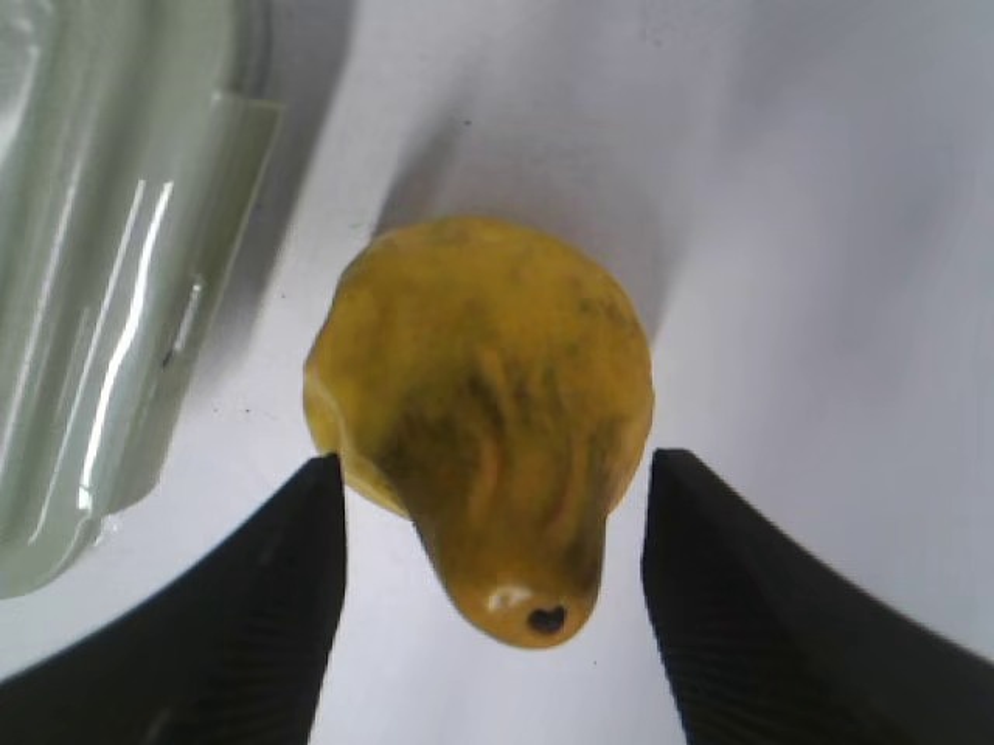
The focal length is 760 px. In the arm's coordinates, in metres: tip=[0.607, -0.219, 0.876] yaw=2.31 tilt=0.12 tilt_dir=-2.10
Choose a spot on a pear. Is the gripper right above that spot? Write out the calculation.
Pear: pixel (483, 421)
Going straight down, the gripper lands at: (493, 504)
Offset right in the picture ≈ -0.002 m
Offset up in the picture ≈ 0.011 m
Picture right, in the arm's axes = (cos(yaw), sin(yaw)) = (cos(2.31), sin(2.31)) = (-0.674, 0.739)
Picture up, in the arm's axes = (-sin(yaw), cos(yaw)) = (-0.739, -0.674)
Move = offset right × picture right + offset up × picture up = -0.002 × (-0.674, 0.739) + 0.011 × (-0.739, -0.674) = (-0.007, -0.009) m
New position = tip + move = (0.607, -0.219) + (-0.007, -0.009) = (0.600, -0.228) m
Distance to move = √((-0.007)² + (-0.009)²) = 0.011 m
Lined up (within 0.02 m)? 0.011 < 0.02, so yes
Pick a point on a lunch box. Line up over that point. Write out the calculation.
Lunch box: pixel (109, 233)
Going straight down, the gripper lands at: (493, 504)
Offset right in the picture ≈ -0.063 m
Offset up in the picture ≈ 0.040 m
Picture right, in the arm's axes = (cos(yaw), sin(yaw)) = (cos(2.31), sin(2.31)) = (-0.674, 0.739)
Picture up, in the arm's axes = (-sin(yaw), cos(yaw)) = (-0.739, -0.674)
Move = offset right × picture right + offset up × picture up = -0.063 × (-0.674, 0.739) + 0.040 × (-0.739, -0.674) = (0.013, -0.074) m
New position = tip + move = (0.607, -0.219) + (0.013, -0.074) = (0.620, -0.293) m
Distance to move = √(0.013² + (-0.074)²) = 0.075 m
Lined up to begin with (within 0.02 m)? 0.075 ≥ 0.02, so no
